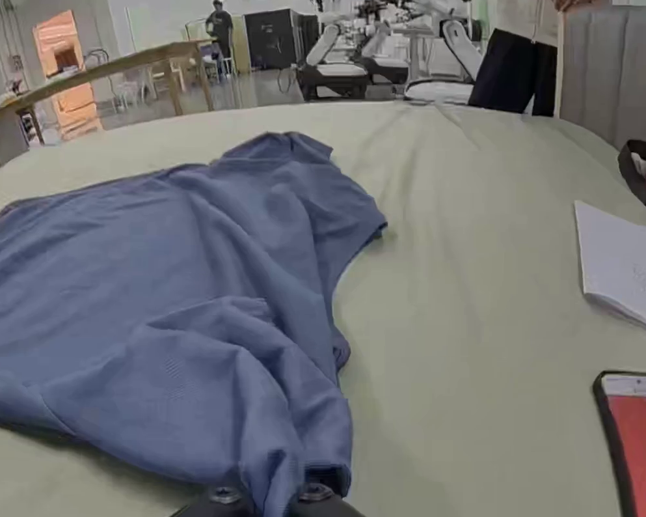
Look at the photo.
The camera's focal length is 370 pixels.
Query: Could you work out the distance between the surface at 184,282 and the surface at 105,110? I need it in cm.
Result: 723.4cm.
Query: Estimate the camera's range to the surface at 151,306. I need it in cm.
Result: 27.5cm.
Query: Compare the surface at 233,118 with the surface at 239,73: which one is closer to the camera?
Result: The surface at 233,118.
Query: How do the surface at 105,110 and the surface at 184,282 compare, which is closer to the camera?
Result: The surface at 184,282.
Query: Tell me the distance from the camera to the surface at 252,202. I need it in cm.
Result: 39.6cm.
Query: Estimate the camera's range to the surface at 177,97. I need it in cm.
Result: 182.6cm.
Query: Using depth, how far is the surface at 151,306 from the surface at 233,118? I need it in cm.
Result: 80.6cm.
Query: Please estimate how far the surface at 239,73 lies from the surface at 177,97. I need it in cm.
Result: 555.3cm.
